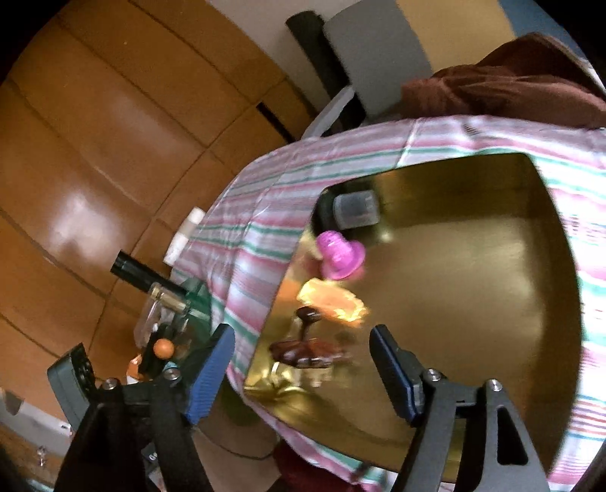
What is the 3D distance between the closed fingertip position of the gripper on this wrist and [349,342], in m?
0.117

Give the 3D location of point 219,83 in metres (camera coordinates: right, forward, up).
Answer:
(-0.414, 0.861, 0.924)

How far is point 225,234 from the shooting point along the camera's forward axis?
1.958 ft

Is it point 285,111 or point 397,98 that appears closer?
point 397,98

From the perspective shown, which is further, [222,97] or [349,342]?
[222,97]

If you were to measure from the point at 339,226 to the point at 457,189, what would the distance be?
0.154 meters

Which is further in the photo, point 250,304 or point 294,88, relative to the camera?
point 294,88

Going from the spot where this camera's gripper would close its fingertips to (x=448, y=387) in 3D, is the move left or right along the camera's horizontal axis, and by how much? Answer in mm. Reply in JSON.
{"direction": "right", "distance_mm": 50}

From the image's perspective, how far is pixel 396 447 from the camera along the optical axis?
0.138 metres

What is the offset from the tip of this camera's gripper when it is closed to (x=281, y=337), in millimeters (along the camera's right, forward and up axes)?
(-22, 119, -44)

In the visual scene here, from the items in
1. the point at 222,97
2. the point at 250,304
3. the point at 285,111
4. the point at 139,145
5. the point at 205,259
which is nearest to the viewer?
the point at 250,304

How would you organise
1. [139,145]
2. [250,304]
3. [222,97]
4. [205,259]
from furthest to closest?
[222,97] > [139,145] > [205,259] > [250,304]

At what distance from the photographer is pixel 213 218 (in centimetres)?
76.0

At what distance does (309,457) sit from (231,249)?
45.2 centimetres

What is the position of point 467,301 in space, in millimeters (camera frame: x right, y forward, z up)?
(149, 169, -32)

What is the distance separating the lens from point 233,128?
973mm

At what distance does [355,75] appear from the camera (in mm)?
731

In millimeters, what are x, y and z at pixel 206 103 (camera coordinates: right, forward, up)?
(-450, 850, 769)

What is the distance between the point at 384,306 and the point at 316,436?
14.0 cm

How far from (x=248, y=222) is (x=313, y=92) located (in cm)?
121.0

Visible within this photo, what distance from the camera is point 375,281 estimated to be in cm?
24.5

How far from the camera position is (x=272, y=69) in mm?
1036

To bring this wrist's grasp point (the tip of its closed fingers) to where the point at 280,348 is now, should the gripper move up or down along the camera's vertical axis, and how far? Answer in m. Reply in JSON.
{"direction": "down", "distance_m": 0.034}

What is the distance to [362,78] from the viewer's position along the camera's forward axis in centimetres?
72.6

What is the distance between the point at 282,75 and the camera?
1090 mm

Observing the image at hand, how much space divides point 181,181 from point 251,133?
44.4 centimetres

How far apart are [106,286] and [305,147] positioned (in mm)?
887
